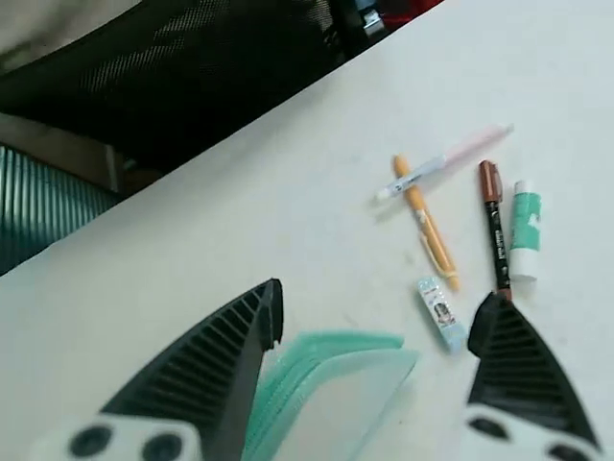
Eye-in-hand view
From where this photo was taken, how far away is the pink pen @ (451, 158) in cm? Roughly is fine.
Answer:
40
What's the depth of the surface at (349, 444) in this frame in cm? Roughly is fine.
Answer:
34
What's the camera's distance to the pouch @ (326, 384) in cm? Roughly is fine.
Answer:
37
Tell me the distance between the camera and the brown marker @ (494, 220). In cm, please. Roughly is fine.
Answer:
36
Which would the camera see as farther away: the small light-blue case @ (440, 309) or the surface at (106, 279)?
Answer:
surface at (106, 279)
The surface at (365, 203) vs the green-and-white glue stick @ (526, 230): is the first one nearer the camera? Yes or no?
Answer:
No
What's the depth to the orange pen @ (427, 226) in cm? Roughly is fine.
Answer:
37
Is the surface at (582, 282) located more distant from the camera compared to the surface at (85, 244)? Yes or no?
Answer:
No
